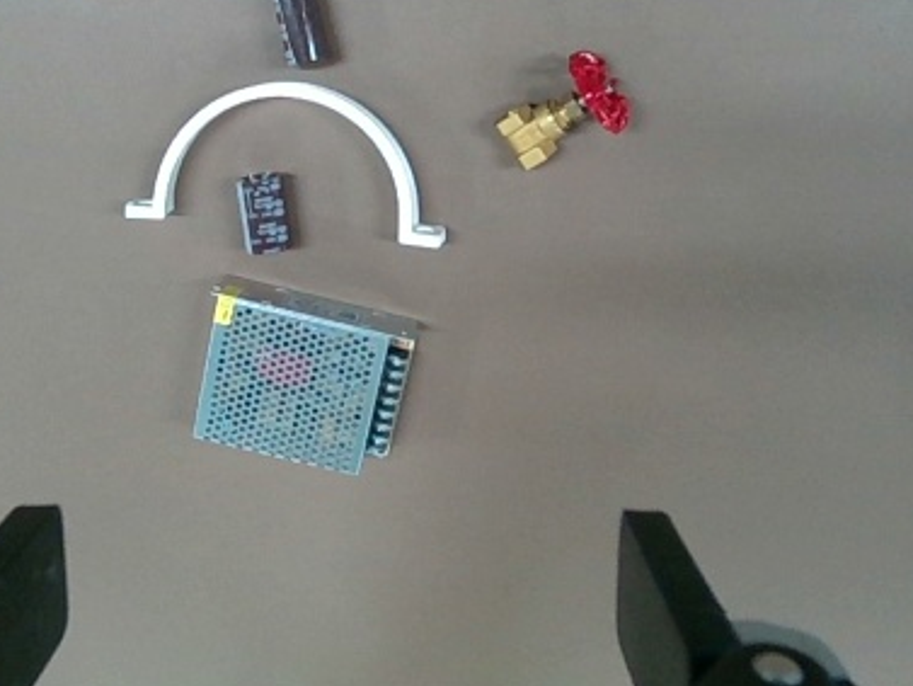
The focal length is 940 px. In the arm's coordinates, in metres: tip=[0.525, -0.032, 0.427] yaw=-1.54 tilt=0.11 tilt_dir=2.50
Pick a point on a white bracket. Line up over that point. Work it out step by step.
White bracket: at (417, 233)
Going straight down, the gripper lands at: (432, 184)
Error right in the picture ≈ -0.009 m
Error up in the picture ≈ -0.027 m
Picture right, in the arm's axes = (cos(yaw), sin(yaw)) = (cos(-1.54), sin(-1.54)) = (0.031, -1.000)
Picture up, in the arm's axes = (-sin(yaw), cos(yaw)) = (1.000, 0.031)
Move = error right × picture right + error up × picture up = -0.009 × (0.031, -1.000) + (-0.027) × (1.000, 0.031) = (-0.027, 0.008) m
New position = tip + move = (0.525, -0.032) + (-0.027, 0.008) = (0.498, -0.024) m
Length of the move = √((-0.027)² + 0.008²) = 0.028 m
Lined up to begin with (within 0.02 m)? 0.028 ≥ 0.02, so no
